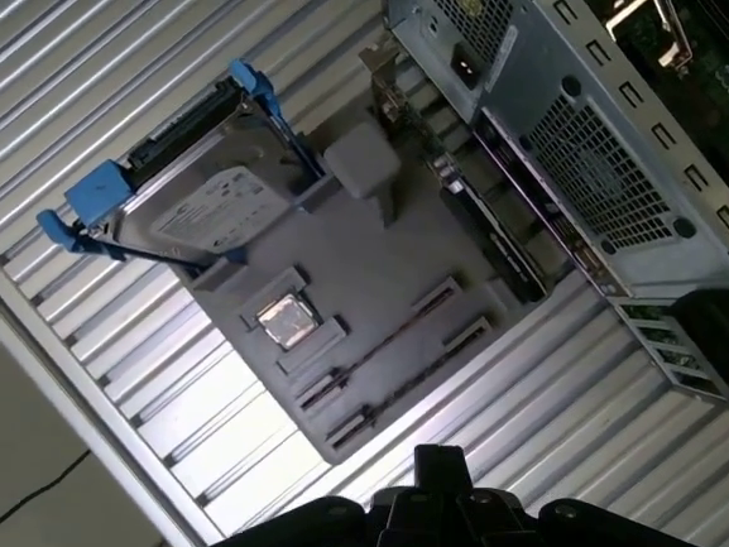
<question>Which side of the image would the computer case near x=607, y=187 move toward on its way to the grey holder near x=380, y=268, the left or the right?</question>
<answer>left</answer>
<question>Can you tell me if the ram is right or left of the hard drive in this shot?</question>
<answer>right</answer>
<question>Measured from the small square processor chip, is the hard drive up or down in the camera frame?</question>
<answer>up</answer>
